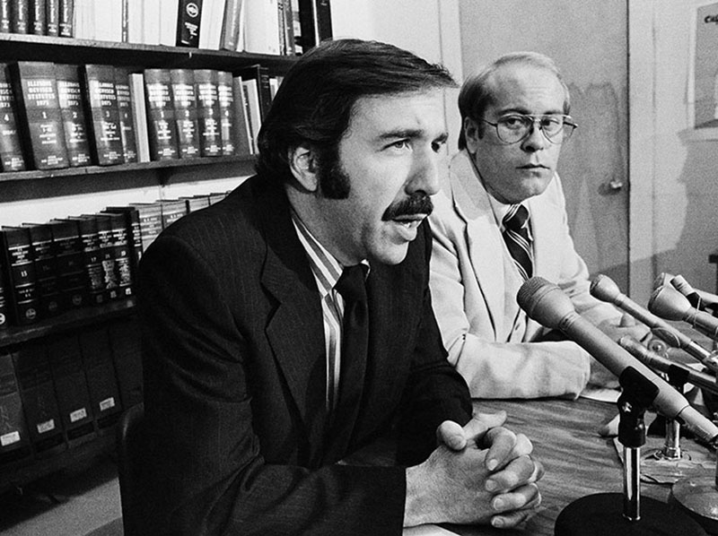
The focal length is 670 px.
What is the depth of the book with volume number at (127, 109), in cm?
228.9
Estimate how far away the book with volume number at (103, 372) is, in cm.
228.5
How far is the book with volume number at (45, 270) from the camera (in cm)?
213.5
